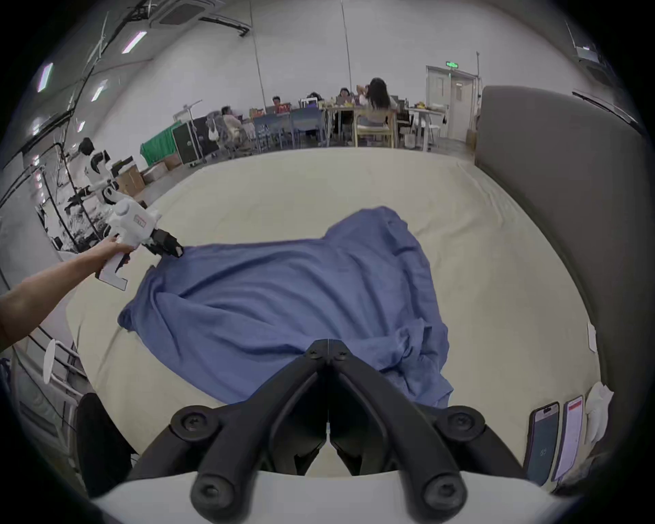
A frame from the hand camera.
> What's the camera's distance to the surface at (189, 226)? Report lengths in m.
0.55 metres.
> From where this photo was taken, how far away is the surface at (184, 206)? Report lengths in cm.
69 centimetres.
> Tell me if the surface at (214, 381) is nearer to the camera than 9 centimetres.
No.
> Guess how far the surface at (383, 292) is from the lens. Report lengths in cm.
29 centimetres.
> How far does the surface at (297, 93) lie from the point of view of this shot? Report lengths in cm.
408 centimetres.
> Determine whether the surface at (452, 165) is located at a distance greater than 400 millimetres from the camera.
Yes.
